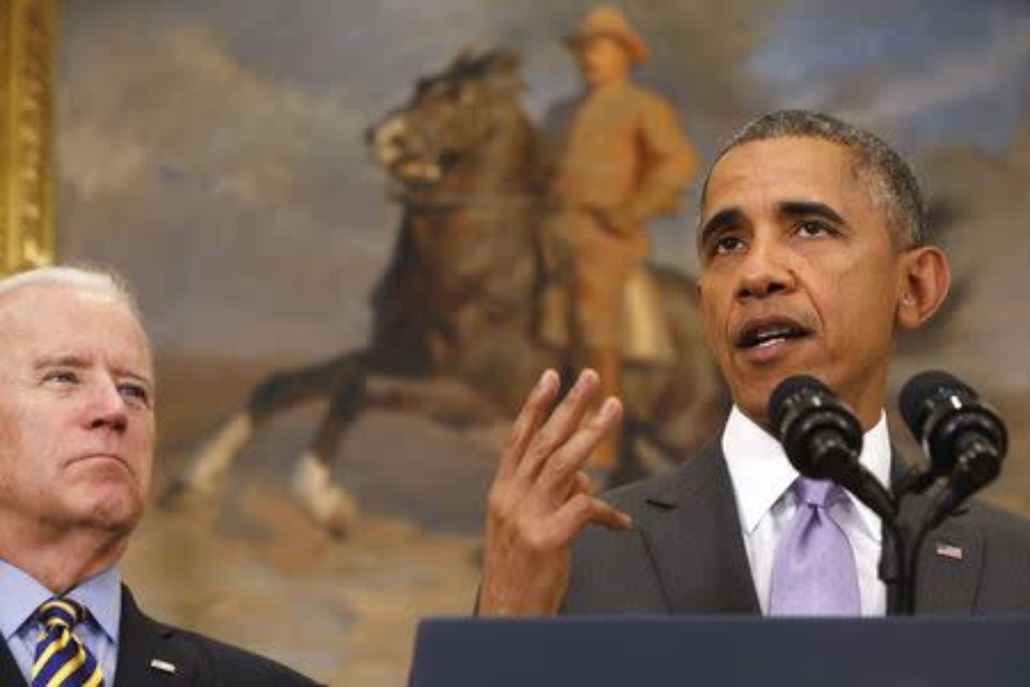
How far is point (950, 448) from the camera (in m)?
4.410
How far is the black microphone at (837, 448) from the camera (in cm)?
438.7
